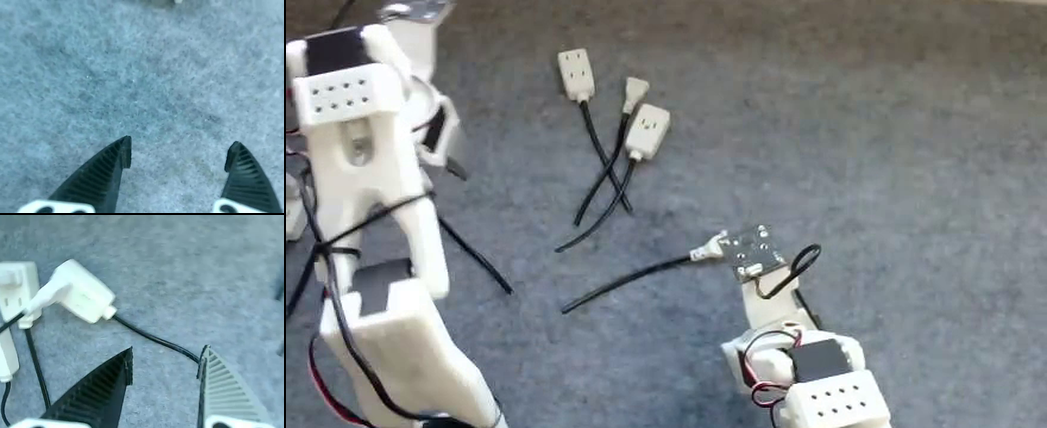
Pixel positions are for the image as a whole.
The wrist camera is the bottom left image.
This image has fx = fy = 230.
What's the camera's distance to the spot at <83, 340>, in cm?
Approximately 22 centimetres.
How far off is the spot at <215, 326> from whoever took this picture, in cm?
Approximately 20 centimetres.
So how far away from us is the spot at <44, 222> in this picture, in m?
Approximately 0.18 metres.
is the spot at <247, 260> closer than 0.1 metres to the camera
No.
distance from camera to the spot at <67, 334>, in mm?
Approximately 215 millimetres.
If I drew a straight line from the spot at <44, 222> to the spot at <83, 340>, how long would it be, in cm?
Approximately 10 centimetres.
